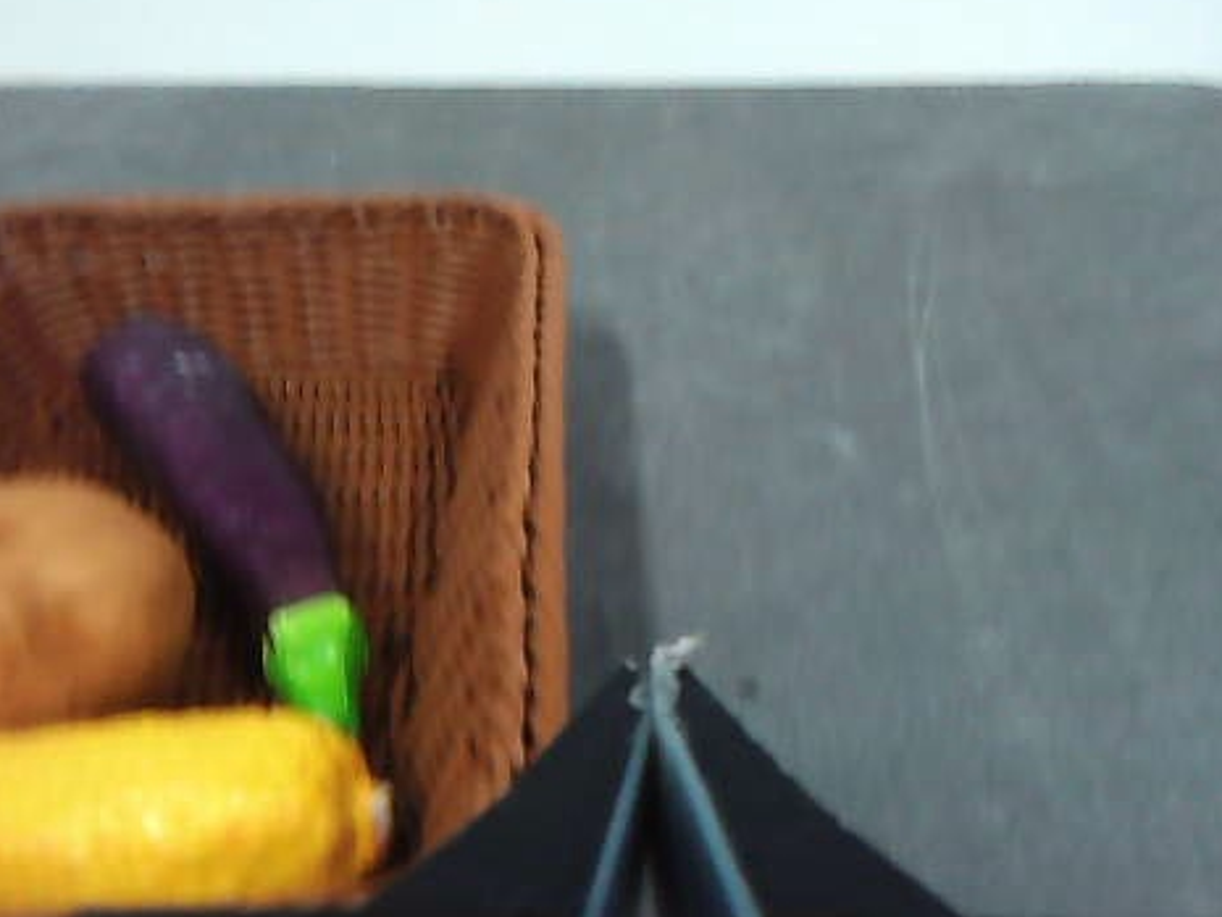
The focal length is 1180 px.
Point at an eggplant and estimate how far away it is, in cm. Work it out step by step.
Position in the image: (169, 398)
Opposite edges: (203, 550), (309, 482)
Size in pixels = √((309 − 203)² + (550 − 482)²) = 126 px
Actual size ≈ 3.0 cm
Depth = focal length × actual size ÷ size in pixels = 1180 × 3.0 ÷ 126 = 28.1 cm
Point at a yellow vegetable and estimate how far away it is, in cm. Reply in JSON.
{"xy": [253, 805], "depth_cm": 20.3}
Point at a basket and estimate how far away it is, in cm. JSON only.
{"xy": [392, 327], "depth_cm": 39.8}
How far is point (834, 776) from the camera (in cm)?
27.7
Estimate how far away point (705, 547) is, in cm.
34.5
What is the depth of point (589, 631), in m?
0.315
